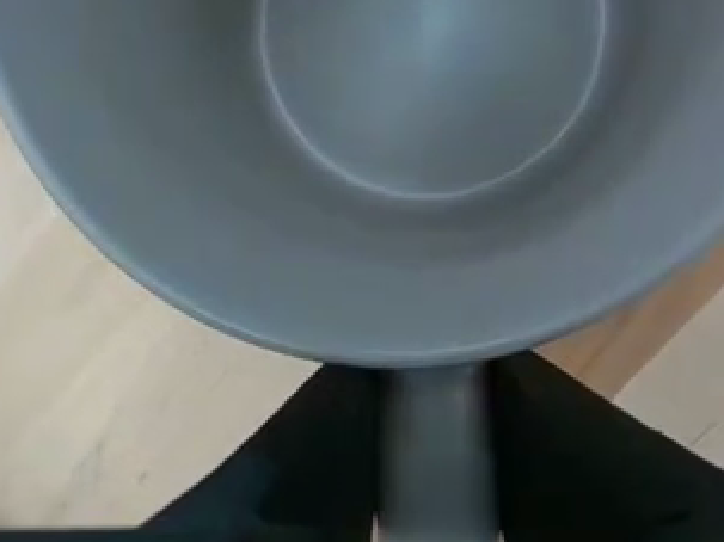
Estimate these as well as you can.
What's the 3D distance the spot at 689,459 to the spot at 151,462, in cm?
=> 15.4 cm
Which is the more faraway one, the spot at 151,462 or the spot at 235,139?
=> The spot at 151,462
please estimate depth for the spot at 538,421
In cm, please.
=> 8.0 cm
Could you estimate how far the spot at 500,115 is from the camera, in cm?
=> 12.4 cm
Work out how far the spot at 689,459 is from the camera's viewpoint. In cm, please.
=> 7.1 cm
